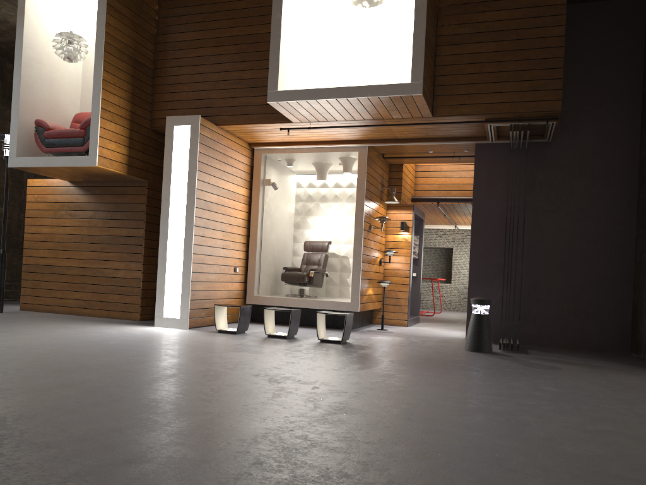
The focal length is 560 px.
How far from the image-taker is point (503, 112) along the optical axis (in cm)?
719

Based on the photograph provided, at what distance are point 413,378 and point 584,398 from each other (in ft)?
4.49

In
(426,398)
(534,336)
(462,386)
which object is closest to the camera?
(426,398)

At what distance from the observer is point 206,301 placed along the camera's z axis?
8462 millimetres

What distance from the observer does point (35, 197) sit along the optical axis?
9.58 metres

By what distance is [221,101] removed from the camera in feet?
27.8

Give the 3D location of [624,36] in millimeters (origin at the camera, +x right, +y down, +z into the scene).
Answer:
(4338, -3362, 8031)

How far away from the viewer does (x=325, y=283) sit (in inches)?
432

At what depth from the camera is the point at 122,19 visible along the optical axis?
26.7 ft

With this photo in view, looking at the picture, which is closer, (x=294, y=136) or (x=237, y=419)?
(x=237, y=419)

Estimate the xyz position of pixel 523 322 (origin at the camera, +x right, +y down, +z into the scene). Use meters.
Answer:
(2.99, 0.78, 8.35)

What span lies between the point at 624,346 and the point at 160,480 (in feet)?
24.7

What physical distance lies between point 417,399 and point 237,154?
6223 millimetres

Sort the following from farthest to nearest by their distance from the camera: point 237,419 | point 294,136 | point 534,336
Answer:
point 294,136 > point 534,336 > point 237,419

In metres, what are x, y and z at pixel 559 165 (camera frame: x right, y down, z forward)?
(3.50, -1.55, 8.26)

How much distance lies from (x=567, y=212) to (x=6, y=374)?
7.37m

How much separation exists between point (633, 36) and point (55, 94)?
8753mm

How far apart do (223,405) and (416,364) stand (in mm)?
2764

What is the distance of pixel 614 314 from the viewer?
26.1 ft

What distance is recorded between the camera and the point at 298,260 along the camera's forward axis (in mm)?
11160

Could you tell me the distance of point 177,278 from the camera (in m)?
8.08

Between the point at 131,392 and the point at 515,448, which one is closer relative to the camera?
the point at 515,448
